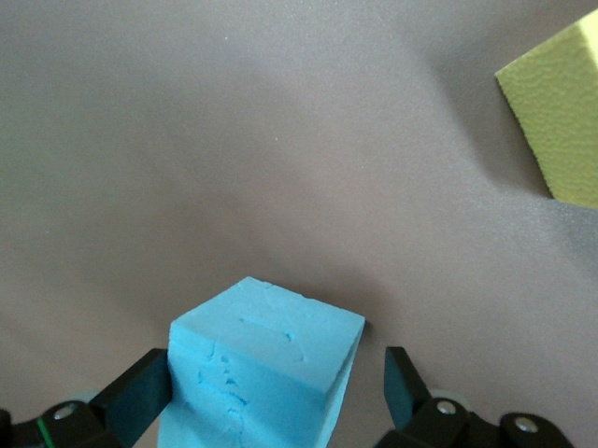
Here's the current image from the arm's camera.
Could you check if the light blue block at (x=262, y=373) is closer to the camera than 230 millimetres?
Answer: yes
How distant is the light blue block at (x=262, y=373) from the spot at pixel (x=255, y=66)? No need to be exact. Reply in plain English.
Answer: In the real scene, the spot at pixel (x=255, y=66) and the light blue block at (x=262, y=373) are separated by 128 millimetres, point to point.
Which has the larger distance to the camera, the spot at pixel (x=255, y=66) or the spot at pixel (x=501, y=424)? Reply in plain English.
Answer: Of the spot at pixel (x=255, y=66) and the spot at pixel (x=501, y=424), the one farther from the camera is the spot at pixel (x=255, y=66).
